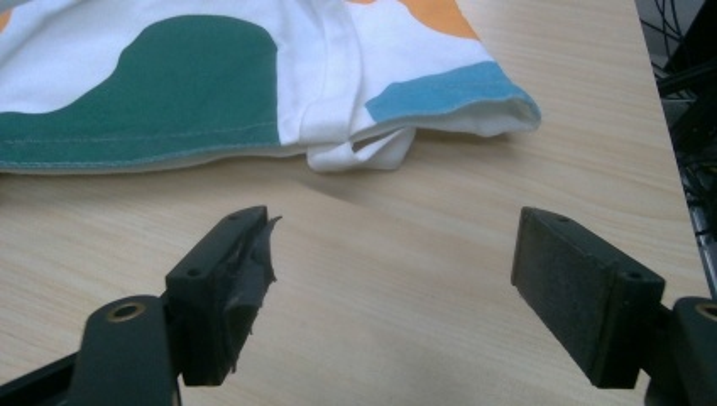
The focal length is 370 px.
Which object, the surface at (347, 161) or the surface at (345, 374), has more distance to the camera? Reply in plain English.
The surface at (347, 161).
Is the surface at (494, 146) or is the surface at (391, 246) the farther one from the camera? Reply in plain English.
The surface at (494, 146) is deeper.
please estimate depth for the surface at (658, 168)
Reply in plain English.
About 21 cm from the camera.
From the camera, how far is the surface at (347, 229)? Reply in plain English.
The surface at (347, 229) sits about 18 cm away.
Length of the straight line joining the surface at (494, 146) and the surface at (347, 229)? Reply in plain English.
Straight line: 11 cm.
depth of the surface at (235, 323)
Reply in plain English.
The surface at (235, 323) sits about 7 cm away.
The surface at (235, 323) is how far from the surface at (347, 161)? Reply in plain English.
Around 14 cm.
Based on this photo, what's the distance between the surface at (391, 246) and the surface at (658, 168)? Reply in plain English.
Looks like 17 cm.
